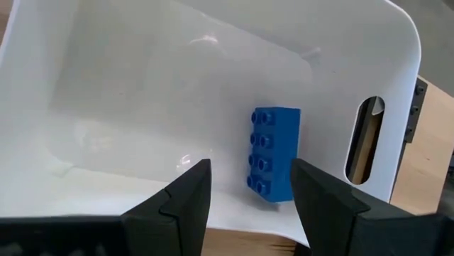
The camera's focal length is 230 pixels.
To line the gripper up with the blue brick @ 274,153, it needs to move 2.0 cm to the right.
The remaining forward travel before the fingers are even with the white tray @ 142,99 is 6.2 cm.
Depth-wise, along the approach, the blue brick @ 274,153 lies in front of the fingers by 5.0 cm.
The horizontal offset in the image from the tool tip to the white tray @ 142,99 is 7.3 cm to the left.
